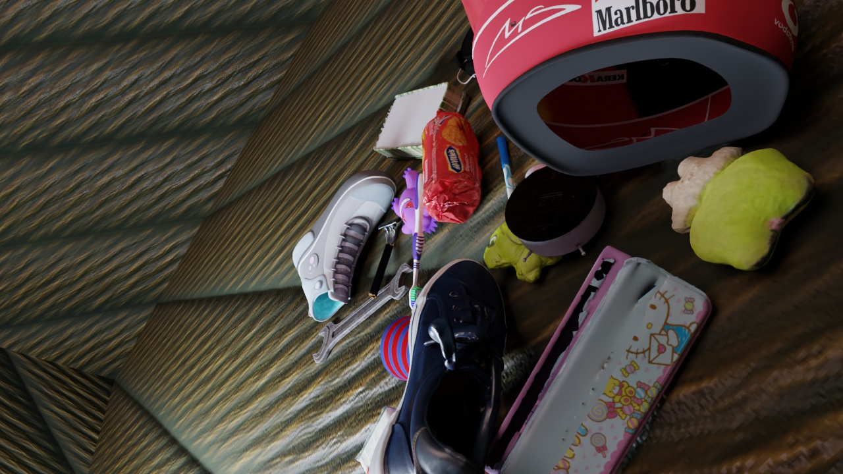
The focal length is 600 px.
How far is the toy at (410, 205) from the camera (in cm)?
86.4
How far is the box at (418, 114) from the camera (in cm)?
100.8
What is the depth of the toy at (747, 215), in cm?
45.2
